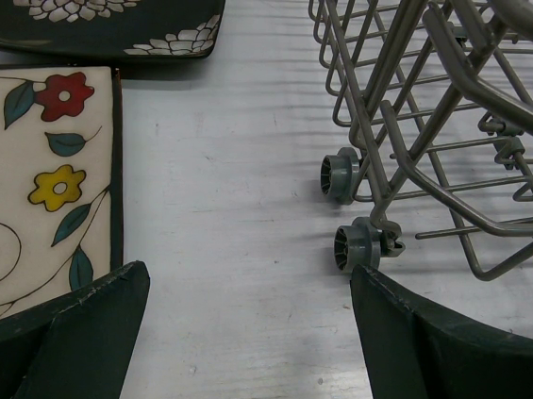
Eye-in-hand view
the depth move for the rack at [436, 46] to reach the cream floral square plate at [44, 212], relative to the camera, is farther
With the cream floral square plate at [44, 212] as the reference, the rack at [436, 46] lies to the right in the picture.
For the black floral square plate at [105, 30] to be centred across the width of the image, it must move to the right.
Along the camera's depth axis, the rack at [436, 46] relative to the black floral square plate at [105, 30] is closer.
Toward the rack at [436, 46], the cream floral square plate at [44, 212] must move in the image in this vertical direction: up.
